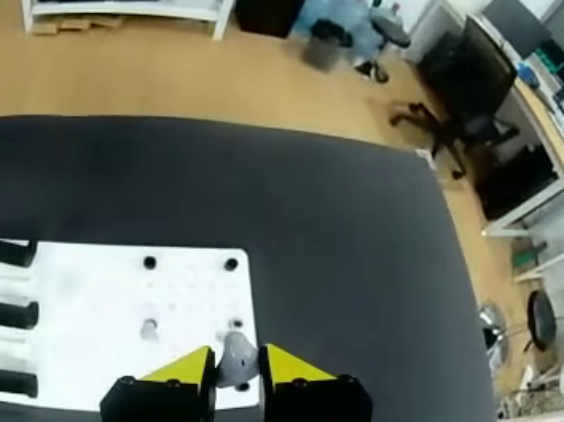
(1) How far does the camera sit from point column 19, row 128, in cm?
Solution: 31.8 cm.
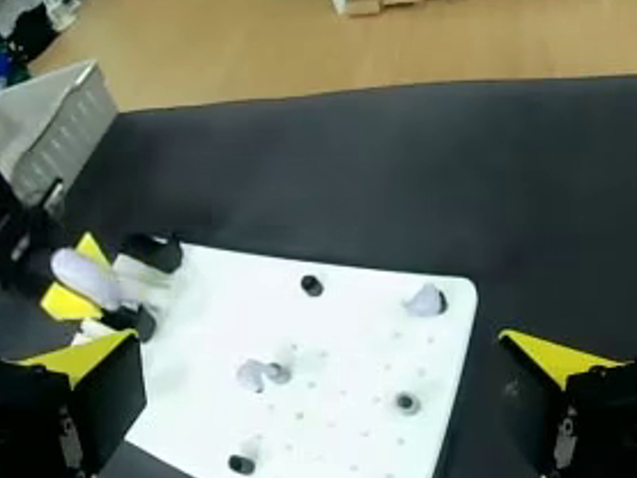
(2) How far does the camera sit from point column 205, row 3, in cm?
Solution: 265.7 cm.
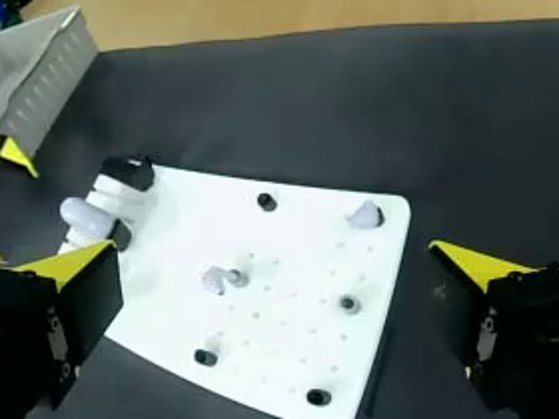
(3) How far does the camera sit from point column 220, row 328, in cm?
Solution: 28.3 cm.
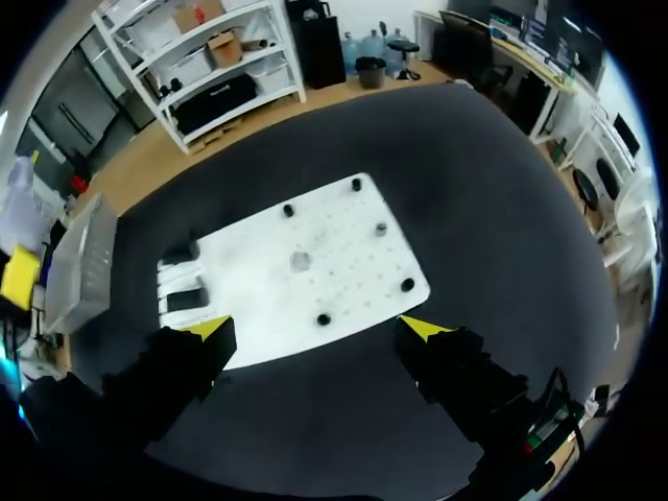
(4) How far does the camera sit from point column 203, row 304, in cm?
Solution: 19.9 cm.
